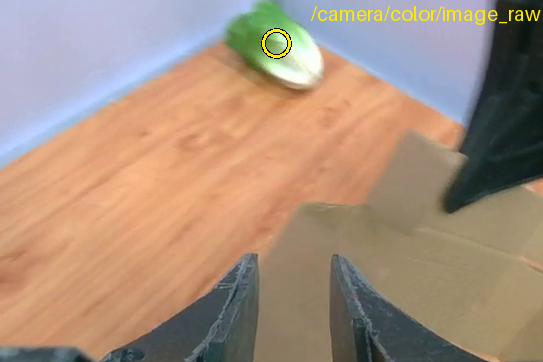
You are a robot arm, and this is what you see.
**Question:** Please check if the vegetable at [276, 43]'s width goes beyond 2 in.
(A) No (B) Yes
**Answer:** (B)

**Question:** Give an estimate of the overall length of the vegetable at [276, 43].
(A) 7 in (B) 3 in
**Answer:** (A)

